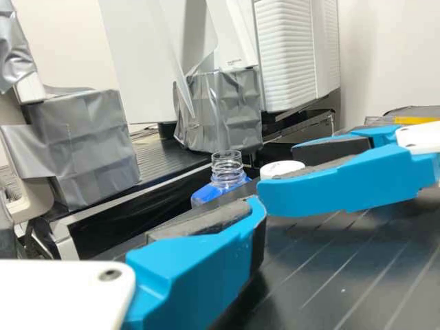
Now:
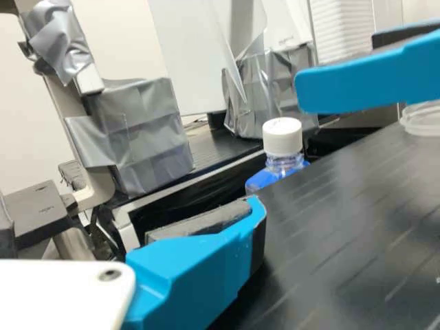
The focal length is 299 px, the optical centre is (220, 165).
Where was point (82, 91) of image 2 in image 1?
[22, 100]
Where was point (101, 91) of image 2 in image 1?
[43, 100]
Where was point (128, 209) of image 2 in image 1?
[68, 222]
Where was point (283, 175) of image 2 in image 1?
[227, 190]
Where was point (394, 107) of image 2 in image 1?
[329, 128]
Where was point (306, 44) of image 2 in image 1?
[252, 67]
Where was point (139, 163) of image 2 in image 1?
[82, 175]
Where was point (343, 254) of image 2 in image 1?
[269, 269]
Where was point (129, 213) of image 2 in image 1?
[69, 226]
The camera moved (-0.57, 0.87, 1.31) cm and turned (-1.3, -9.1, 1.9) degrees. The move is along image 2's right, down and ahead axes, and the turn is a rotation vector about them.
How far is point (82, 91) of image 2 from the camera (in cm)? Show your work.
Same point in image 1: (22, 100)
Lens distortion: small
Without the rotation = (22, 100) rotated by (1.3, 9.1, -1.9) degrees = (82, 104)
Shift in y = 104 − 91 = 13 px
Pixels from centre = 104 − 165 = -61 px
Depth = (focal length × move down − pixels from centre × move ahead) ÷ shift = (299 × 0.87 − (-61) × 1.31) ÷ 13 = (260.13 − (-79.91)) ÷ 13 = 340.04 ÷ 13 = 26.2 cm
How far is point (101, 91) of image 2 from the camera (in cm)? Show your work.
Same point in image 1: (43, 100)
Lens distortion: small
Without the rotation = (43, 100) rotated by (1.3, 9.1, -1.9) degrees = (99, 103)
Shift in y = 103 − 91 = 12 px
Pixels from centre = 103 − 165 = -62 px
Depth = (focal length × move down − pixels from centre × move ahead) ÷ shift = (299 × 0.87 − (-62) × 1.31) ÷ 12 = (260.13 − (-81.22)) ÷ 12 = 341.35 ÷ 12 = 28.4 cm
